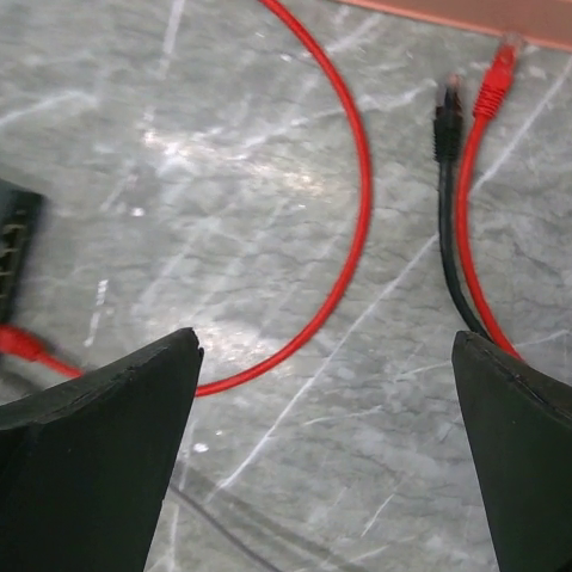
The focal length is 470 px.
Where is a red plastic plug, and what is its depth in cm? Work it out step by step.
Position in the image: (497, 80)
Opposite edges: (485, 117), (513, 33)
Size in the image = sqrt((513 - 485)**2 + (117 - 33)**2) = 89 px
True size ~ 4.6 cm
Distance = focal length * true size / size in the image = 470 * 4.6 / 89 = 24.3 cm
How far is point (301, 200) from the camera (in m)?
0.258
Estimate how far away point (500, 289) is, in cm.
24.6
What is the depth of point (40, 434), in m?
0.073
